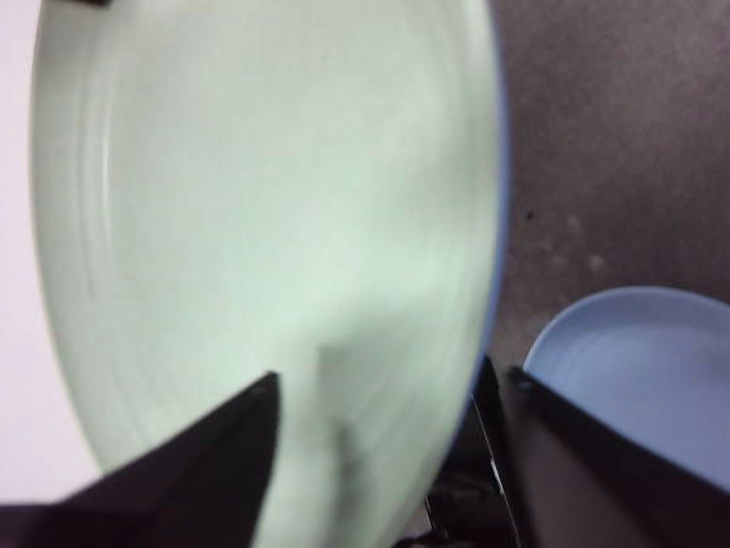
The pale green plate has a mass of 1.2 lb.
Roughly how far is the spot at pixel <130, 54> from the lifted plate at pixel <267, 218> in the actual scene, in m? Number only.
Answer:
0.073
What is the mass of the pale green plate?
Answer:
1.2 lb
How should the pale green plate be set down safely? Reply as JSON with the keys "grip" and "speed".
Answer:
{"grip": "firm but gentle, at the rim", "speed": "slow"}
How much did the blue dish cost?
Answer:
Can't tell from the photo
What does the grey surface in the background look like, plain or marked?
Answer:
Mottled, with a few spots
